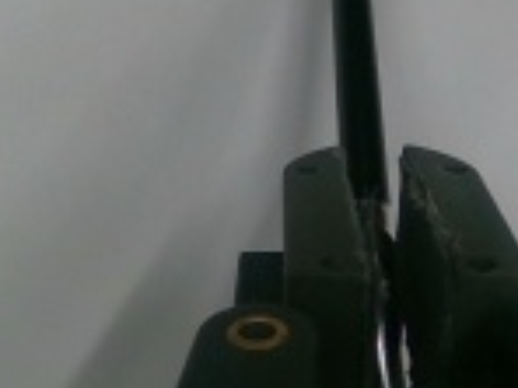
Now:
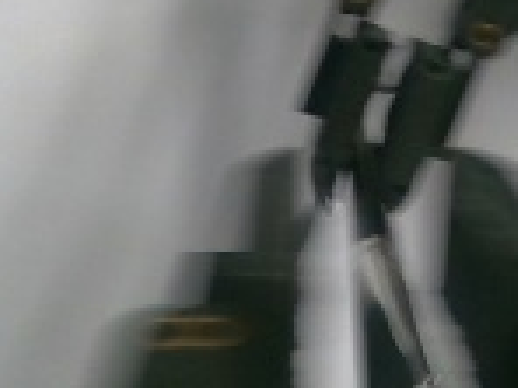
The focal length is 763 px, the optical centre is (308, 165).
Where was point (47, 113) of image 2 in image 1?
[278, 150]
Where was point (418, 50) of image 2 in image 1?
moved
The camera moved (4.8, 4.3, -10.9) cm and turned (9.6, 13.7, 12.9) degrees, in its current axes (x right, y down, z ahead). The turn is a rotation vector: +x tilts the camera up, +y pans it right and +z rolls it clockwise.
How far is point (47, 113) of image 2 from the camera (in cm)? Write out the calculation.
Same point in image 1: (278, 150)
Lens distortion: small
With the camera's turn undone = (278, 150) rotated by (-9.6, -13.7, -12.9) degrees = (102, 309)
Parallax in y = 309 - 113 = 196 px
Pixels from centre = 309 - 165 = 144 px
Depth = (focal length * move down - pixels from centre * move ahead) / parallax = (763 * 4.3 - 144 * (-10.9)) / 196 = (3280.9 - (-1569.6)) / 196 = 4850.5 / 196 = 24.7 cm
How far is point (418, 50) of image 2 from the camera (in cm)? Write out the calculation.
Same point in image 1: it moved, so can't triangulate
Depth by eye ~ 16.7 cm
